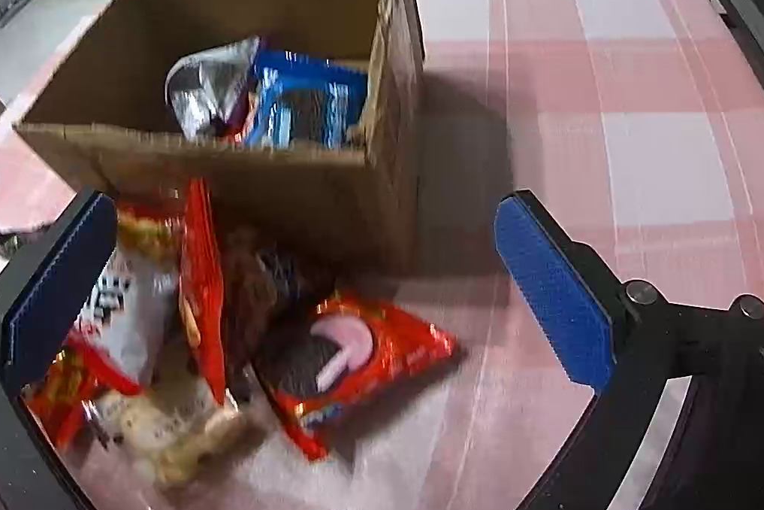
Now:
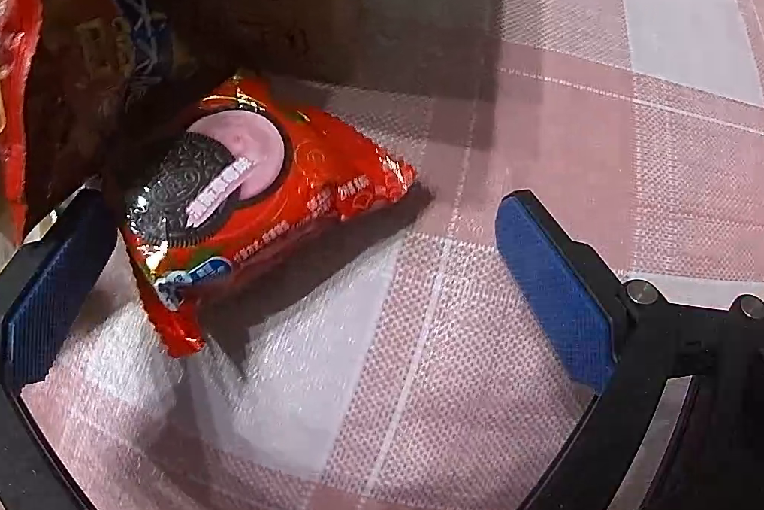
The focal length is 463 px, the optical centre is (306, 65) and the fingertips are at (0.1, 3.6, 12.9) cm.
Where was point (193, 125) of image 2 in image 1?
[313, 327]
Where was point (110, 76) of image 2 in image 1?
[264, 305]
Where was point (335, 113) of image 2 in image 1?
[402, 305]
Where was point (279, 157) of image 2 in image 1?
[369, 344]
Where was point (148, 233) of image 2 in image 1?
[294, 395]
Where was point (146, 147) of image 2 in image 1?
[284, 337]
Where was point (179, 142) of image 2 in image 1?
[306, 340]
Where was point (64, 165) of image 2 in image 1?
[244, 356]
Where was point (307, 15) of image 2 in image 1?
[380, 247]
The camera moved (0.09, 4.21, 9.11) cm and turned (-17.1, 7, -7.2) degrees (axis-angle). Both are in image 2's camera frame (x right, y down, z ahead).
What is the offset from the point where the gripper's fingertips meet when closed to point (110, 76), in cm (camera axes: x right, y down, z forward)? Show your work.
In image 1: (264, 305)
Lens distortion: large, but it mostly cancels out here
Without the rotation = (264, 305) rotated by (17.1, -7, 7.2) degrees = (193, 143)
Parallax in x = 193 - 110 = 83 px
Pixels from centre = 193 - 306 = -113 px
Depth = (focal length * move right - pixels from centre * move ahead) / parallax = (463 * 0.09 - (-113) * 9.11) / 83 = (41.67 - (-1029.43)) / 83 = 1071.1 / 83 = 12.9 cm
Right of the camera: about -5.8 cm
Down from the camera: about 0.3 cm
From the fingertips = (right, down, depth) - fingertips = (-5.8, 0.3, 12.9) - (0.1, 3.6, 12.9) = (-5.9, -3.3, 0.0) cm
Between the fingers? no
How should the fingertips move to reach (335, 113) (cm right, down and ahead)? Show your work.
In image 1: (402, 305)
Lens distortion: too large to triangulate
Depth: about 17.3 cm
Right of the camera = (x - centre x) * depth / focal length = (335 - 306) * 17.3 / 463 = 1.1 cm
Down from the camera = (y - centre y) * depth / focal length = (113 - 65) * 17.3 / 463 = 1.8 cm
From the fingertips = (right, down, depth) - fingertips = (1.1, 1.8, 17.3) - (0.1, 3.6, 12.9) = (1.0, -1.8, 4.4) cm
Between the fingers? no
